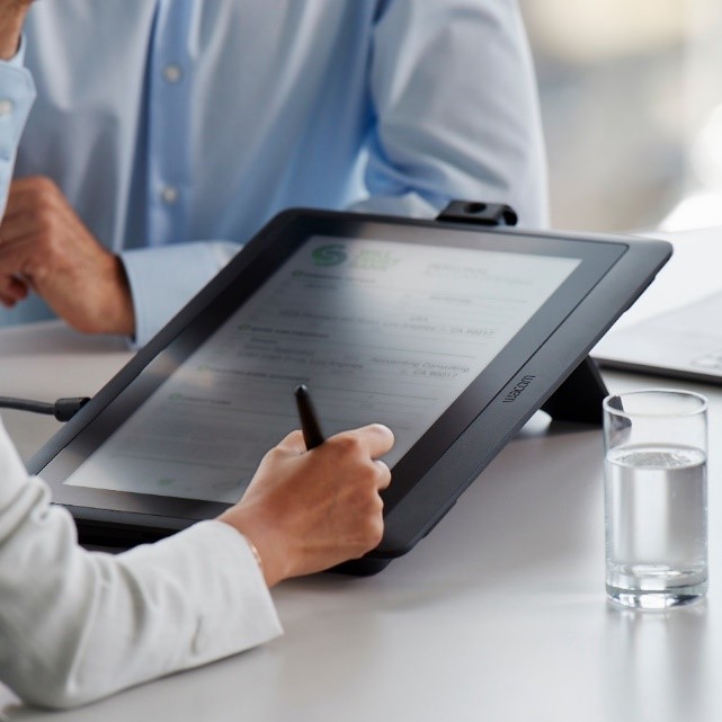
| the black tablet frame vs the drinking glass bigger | the black tablet frame |
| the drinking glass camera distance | 1.20 m |
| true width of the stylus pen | 0.01 m |
